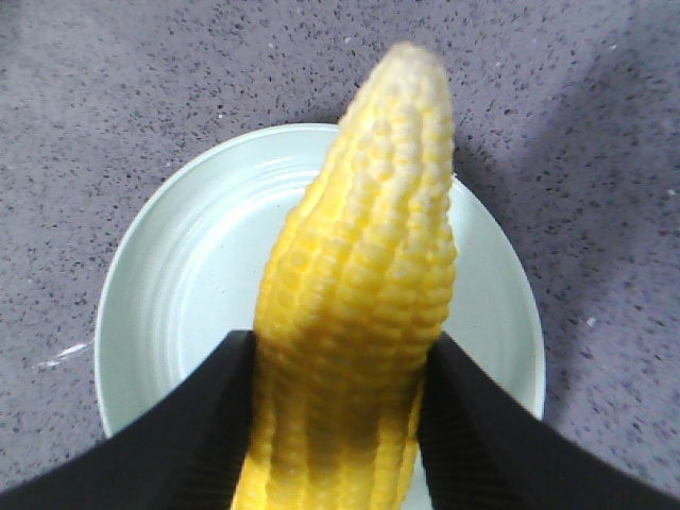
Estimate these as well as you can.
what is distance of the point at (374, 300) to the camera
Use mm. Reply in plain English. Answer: 99 mm, roughly.
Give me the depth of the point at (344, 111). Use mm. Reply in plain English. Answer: It's about 252 mm away.
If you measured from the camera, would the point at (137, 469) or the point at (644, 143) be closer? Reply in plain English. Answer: It looks like the point at (137, 469) is nearer.
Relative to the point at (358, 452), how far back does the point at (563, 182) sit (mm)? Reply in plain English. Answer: 119 mm, approximately.
